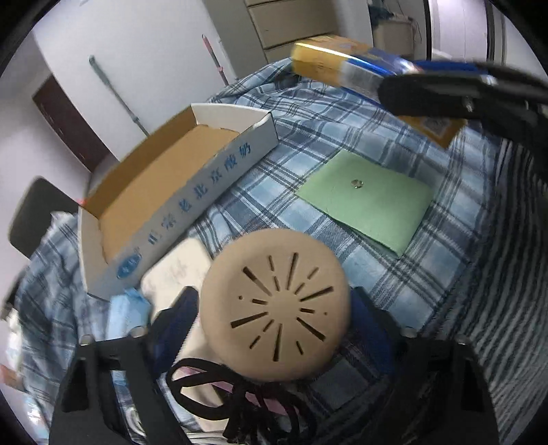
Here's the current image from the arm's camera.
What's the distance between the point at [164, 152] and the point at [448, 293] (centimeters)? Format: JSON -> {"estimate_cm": 37.5}
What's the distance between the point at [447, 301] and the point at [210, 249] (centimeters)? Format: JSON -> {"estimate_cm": 18.1}
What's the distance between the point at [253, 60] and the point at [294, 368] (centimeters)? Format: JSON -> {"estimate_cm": 124.3}
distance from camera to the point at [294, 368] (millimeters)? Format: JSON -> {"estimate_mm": 81}
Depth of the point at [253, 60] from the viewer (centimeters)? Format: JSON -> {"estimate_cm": 84.5}
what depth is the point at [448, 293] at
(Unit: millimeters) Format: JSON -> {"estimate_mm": 98}
